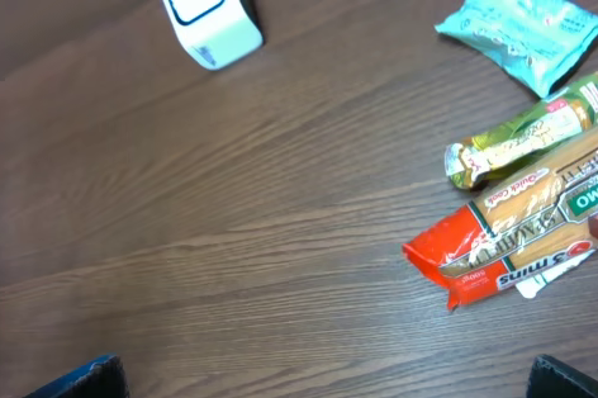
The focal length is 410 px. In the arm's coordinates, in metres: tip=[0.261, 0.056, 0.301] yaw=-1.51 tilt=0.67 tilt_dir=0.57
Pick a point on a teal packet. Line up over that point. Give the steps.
Teal packet: pixel (534, 33)
Spot straight below the gripper: (448, 310)
Gap right in the image: about 0.086 m
Gap up in the image: about 0.249 m
Image right, in the arm's axes = (cos(yaw), sin(yaw)) = (cos(-1.51), sin(-1.51)) = (0.061, -0.998)
Image up, in the arm's axes = (-sin(yaw), cos(yaw)) = (0.998, 0.061)
Move = gap right * image right + gap up * image up = 0.086 * (0.061, -0.998) + 0.249 * (0.998, 0.061) = (0.254, -0.071) m
Target = tip + move = (0.261, 0.056) + (0.254, -0.071) = (0.515, -0.015) m
Length of the move = sqrt(0.254^2 + (-0.071)^2) = 0.264 m
Lined up before moving (within 0.02 m)? 0.264 >= 0.02, so no
